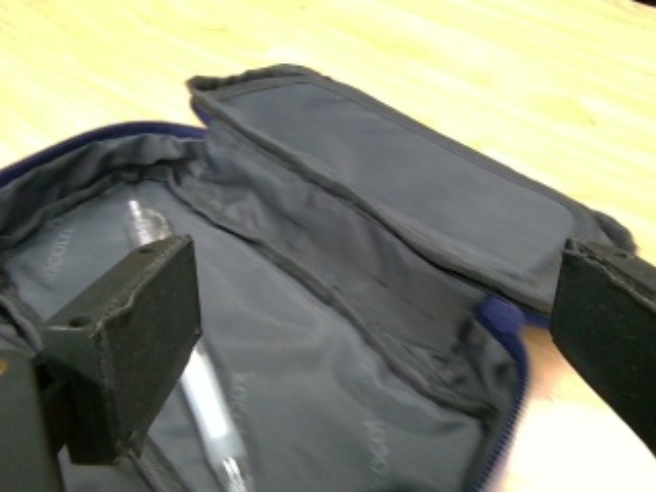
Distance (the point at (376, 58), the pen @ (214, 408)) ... 9.8 in.
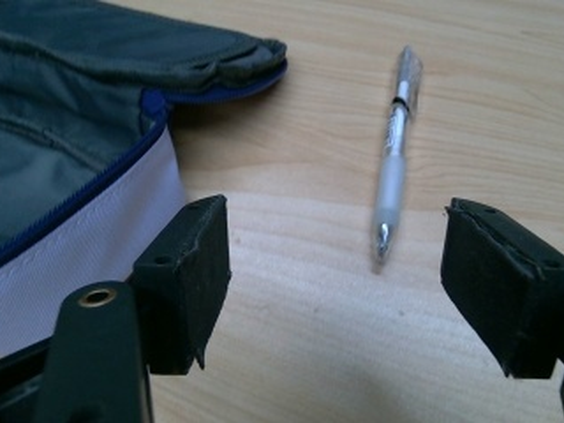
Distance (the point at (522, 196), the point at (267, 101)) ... 5.6 in.
